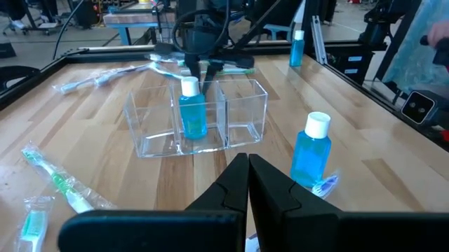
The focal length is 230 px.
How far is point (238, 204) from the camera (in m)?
0.061
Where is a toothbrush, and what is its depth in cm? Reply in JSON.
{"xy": [78, 203], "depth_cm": 27.4}
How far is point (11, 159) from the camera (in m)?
0.341
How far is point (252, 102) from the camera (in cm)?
41.2
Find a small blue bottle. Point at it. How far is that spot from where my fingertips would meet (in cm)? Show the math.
Where the fingertips would meet: at (247, 167), depth ≈ 11.0 cm
Small blue bottle: at (297, 52), depth ≈ 70.5 cm
Forward = object depth − fingertip depth = 70.5 − 11.0 = 59.5 cm
Right of the fingertips ≈ 21.1 cm
Down from the fingertips ≈ -25.5 cm
Total distance = √(forward² + right² + down²) = √(59.5² + 21.1² + (-25.5)²) = 68.1 cm
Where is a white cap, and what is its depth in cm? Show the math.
Pixel: (318, 119)
Edges: (314, 138), (320, 112)
Size in pixels = √((320 − 314)² + (138 − 112)²) = 27 px
Real size ≈ 3.0 cm
Distance = focal length × real size / size in pixels = 230 × 3.0 / 27 = 25.6 cm
